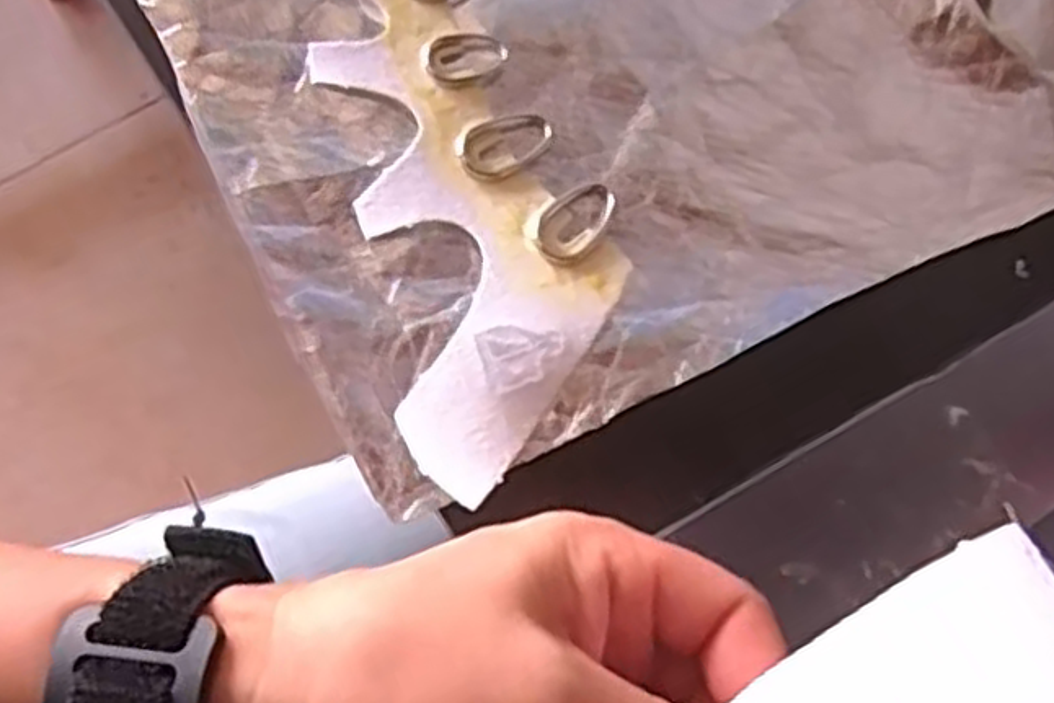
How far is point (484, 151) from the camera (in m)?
0.348
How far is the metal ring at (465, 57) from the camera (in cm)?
35.9
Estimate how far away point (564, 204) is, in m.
0.341
